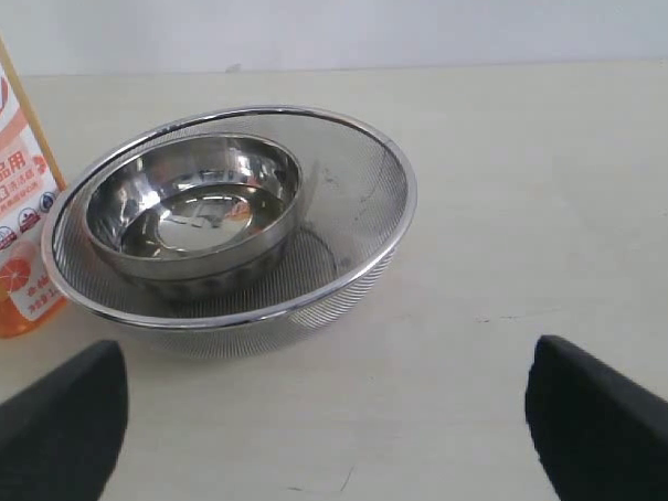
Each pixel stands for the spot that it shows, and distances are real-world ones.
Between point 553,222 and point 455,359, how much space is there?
15.5 centimetres

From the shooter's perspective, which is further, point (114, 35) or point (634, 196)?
point (114, 35)

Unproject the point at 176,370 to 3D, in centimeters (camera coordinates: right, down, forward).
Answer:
(-9.4, 7.1, 32.7)

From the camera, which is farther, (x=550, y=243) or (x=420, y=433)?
(x=550, y=243)

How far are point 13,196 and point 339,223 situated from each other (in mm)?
210

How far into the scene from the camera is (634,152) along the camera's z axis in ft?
1.562

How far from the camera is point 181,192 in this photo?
0.393 meters

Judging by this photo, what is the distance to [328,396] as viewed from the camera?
1.003ft

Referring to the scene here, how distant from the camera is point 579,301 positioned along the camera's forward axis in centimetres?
34.8

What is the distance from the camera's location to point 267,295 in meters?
0.355

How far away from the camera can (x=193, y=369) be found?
327mm

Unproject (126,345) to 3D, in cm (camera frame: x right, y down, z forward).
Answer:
(-13.0, 6.0, 34.6)

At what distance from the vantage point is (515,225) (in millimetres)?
409

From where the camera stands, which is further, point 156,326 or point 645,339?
point 645,339

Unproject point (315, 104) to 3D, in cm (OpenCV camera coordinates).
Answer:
(-2.1, -16.1, 59.3)

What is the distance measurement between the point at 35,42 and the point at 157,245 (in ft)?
1.628

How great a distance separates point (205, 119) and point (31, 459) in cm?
35.4

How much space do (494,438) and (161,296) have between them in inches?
7.82

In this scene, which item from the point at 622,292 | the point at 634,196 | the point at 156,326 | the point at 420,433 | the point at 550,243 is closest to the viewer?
the point at 156,326

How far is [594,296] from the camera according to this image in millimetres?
350

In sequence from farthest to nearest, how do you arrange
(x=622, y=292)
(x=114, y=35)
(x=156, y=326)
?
(x=114, y=35) > (x=622, y=292) > (x=156, y=326)

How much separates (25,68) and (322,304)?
0.658m

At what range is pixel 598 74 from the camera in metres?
0.604
